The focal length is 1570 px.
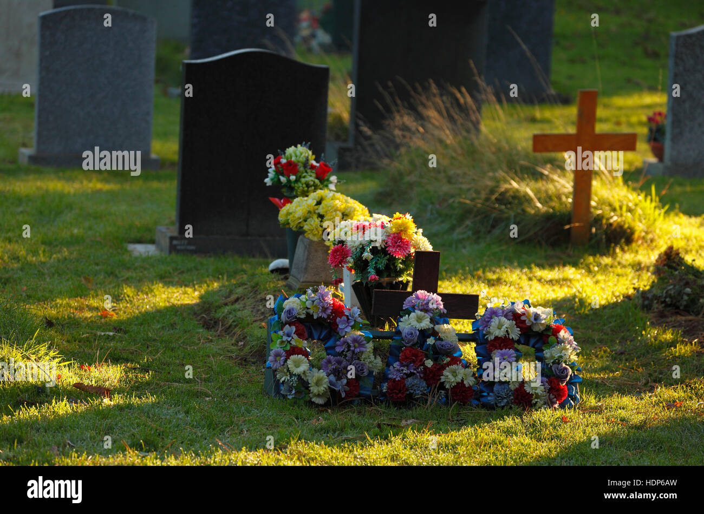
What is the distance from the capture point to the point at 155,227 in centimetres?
1572

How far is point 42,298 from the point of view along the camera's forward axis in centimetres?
1112

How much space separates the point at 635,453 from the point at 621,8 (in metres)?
47.9

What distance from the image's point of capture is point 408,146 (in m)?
21.2

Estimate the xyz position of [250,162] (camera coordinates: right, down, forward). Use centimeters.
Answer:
(-93, -87, 1438)

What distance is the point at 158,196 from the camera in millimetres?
18828

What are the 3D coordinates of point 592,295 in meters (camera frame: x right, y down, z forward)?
(1.91, 0.30, 12.51)

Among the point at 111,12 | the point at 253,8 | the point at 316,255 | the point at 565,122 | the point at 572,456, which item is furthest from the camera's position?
the point at 253,8

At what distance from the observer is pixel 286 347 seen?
25.9 ft

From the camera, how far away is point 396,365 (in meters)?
7.98

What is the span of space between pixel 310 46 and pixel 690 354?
44.2m

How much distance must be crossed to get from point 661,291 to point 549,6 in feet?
79.4

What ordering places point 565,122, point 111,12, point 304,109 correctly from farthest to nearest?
point 111,12, point 565,122, point 304,109

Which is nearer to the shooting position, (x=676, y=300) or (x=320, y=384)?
(x=320, y=384)

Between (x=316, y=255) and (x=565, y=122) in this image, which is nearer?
(x=316, y=255)

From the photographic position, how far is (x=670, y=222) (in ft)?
53.7

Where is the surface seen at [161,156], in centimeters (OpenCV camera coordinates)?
(-284, -150, 2345)

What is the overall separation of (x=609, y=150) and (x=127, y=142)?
851 cm

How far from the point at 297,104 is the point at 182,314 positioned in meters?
3.85

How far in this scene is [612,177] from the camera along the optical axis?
17062 millimetres

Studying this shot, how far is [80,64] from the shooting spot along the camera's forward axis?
20.8m

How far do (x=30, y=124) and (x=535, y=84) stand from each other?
1345cm

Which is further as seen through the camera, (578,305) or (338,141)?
(338,141)
